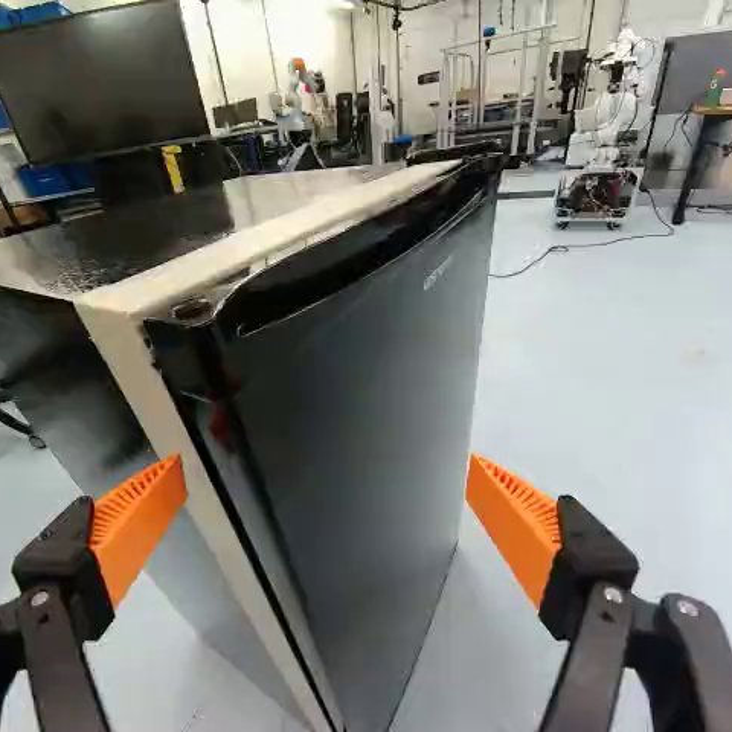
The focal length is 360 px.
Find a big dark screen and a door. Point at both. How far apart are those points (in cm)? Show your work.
Big dark screen: pixel (93, 78), depth ≈ 242.3 cm
Door: pixel (360, 397), depth ≈ 23.6 cm
Difference in the image plane ≈ 263.4 cm
Depth difference = 242.3 − 23.6 = 218.7 cm
Distance = √(difference in the image plane² + depth difference²) = √(263.4² + 218.7²) = 342.4 cm
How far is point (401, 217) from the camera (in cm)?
25.7
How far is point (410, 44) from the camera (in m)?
6.921
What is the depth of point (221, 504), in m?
0.202
